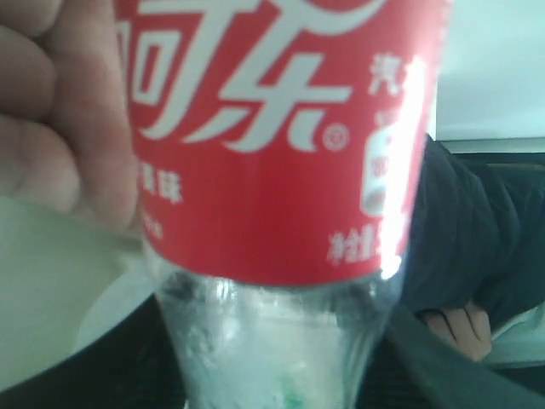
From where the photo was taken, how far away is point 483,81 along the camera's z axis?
2.197ft

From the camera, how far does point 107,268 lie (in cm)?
19.2

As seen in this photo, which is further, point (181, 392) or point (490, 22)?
point (490, 22)

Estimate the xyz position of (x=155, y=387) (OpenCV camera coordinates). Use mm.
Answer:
(-17, 30, 62)

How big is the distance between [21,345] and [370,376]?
0.149 meters

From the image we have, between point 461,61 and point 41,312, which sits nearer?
point 41,312

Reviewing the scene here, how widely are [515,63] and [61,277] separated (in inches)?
25.66

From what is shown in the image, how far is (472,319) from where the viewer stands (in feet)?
1.620

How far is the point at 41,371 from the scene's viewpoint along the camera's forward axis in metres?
0.167

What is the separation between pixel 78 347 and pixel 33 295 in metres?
0.032

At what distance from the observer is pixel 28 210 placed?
0.163m

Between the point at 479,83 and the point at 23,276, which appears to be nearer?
the point at 23,276

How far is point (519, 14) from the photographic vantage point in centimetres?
49.3

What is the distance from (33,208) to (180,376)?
0.414 ft

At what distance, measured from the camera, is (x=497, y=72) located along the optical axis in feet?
2.079

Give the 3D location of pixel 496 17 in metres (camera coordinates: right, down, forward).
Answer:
(0.267, -0.199, 0.502)

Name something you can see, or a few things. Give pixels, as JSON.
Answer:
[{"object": "crushed clear bottle", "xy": [281, 137]}]

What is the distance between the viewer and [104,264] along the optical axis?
19.0cm
